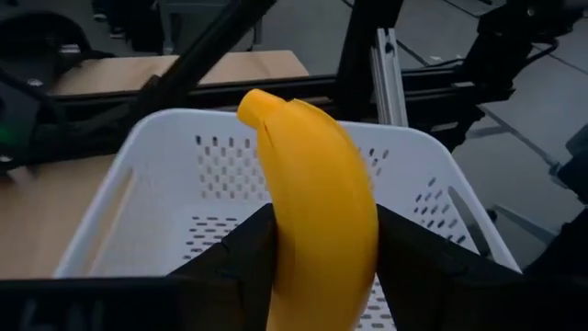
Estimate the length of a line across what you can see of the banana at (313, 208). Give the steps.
Actual span ≈ 3.0 cm
Edges: (275, 213), (374, 200)
Apparent span = √((374 - 275)² + (213 - 200)²) = 100 px
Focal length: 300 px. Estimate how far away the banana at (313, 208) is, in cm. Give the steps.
Distance from the camera = focal length · actual span / apparent span = 300 · 3.0 / 100 = 9.0 cm
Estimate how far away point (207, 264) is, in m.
0.06
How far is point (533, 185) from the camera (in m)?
1.50
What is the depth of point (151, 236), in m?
0.21
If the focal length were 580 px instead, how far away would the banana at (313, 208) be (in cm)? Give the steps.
Distance from the camera = focal length · actual span / apparent span = 580 · 3.0 / 100 = 17.4 cm
